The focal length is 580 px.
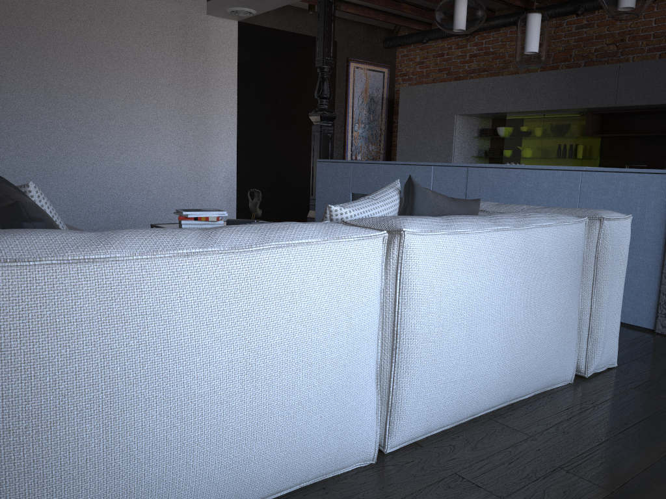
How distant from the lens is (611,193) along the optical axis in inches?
123

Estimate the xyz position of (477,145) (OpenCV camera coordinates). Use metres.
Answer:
(1.78, -1.33, 7.10)

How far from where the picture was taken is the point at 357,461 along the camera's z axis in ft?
5.15

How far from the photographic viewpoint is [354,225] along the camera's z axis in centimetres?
170

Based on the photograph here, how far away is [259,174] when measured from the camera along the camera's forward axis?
946 centimetres

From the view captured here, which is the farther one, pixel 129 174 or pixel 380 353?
pixel 129 174

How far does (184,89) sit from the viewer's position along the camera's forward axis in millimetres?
6474

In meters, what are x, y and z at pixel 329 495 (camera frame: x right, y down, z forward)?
(-0.01, 0.60, 1.44)

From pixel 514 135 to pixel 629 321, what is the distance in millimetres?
3879

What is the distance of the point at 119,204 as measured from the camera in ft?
20.4

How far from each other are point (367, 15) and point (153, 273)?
6.74 metres

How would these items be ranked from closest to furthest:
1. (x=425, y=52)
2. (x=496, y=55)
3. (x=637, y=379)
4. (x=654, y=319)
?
(x=637, y=379)
(x=654, y=319)
(x=496, y=55)
(x=425, y=52)

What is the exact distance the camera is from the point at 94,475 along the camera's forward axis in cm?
107

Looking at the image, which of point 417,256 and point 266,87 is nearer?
point 417,256

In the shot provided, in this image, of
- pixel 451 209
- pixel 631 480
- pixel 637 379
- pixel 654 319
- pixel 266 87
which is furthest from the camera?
pixel 266 87

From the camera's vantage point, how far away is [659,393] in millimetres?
2180

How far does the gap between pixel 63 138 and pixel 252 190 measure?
9.86 ft

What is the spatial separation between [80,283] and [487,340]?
3.96 ft

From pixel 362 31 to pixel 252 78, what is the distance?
227cm

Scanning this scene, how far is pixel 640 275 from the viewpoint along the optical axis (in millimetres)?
3039

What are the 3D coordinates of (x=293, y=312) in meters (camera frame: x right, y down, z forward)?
(-0.09, 0.14, 1.32)

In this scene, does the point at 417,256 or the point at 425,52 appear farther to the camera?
the point at 425,52

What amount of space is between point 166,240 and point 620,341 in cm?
244
